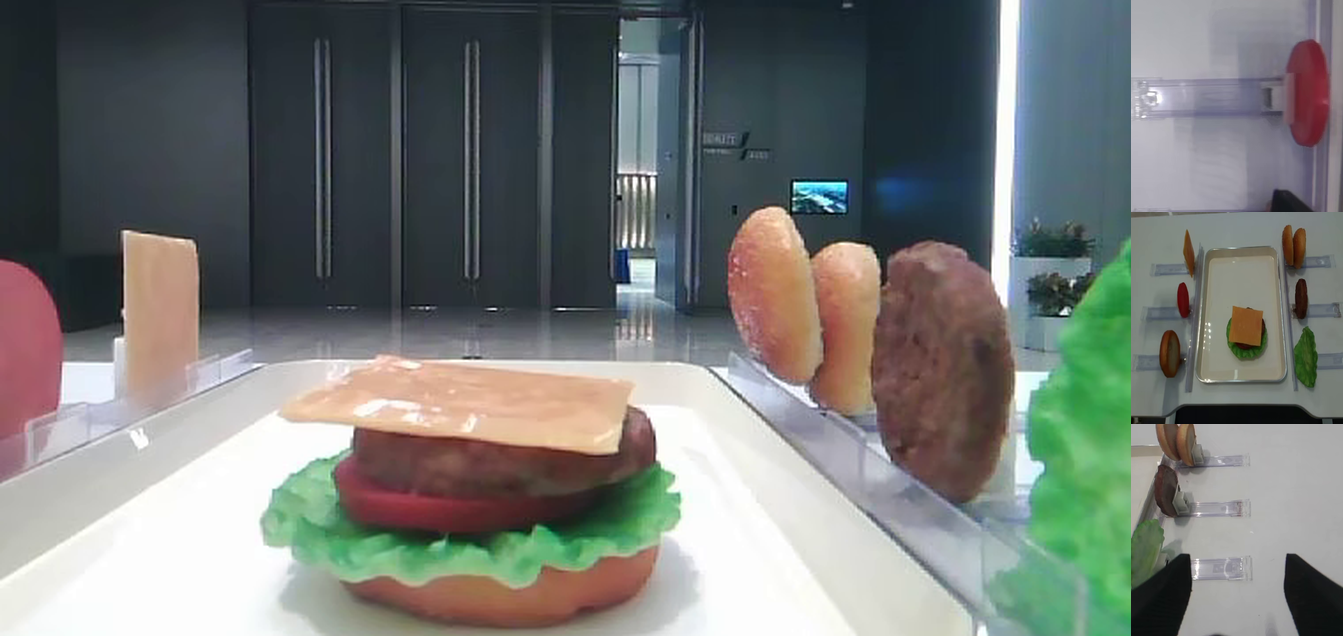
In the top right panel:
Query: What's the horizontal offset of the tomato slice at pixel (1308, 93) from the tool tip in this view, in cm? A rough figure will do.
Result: Best guess: 8 centimeters right.
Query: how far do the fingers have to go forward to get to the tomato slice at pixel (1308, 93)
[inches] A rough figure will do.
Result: Estimated 5 inches.
